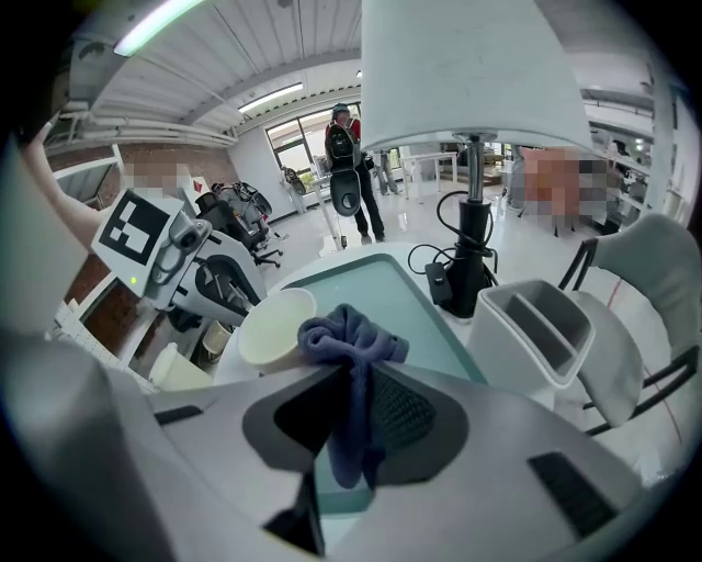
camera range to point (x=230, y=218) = 148 cm.
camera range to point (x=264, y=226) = 197 cm.
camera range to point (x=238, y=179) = 348 cm.
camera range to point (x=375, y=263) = 33 cm.
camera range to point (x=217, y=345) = 105 cm.
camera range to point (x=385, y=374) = 8 cm.
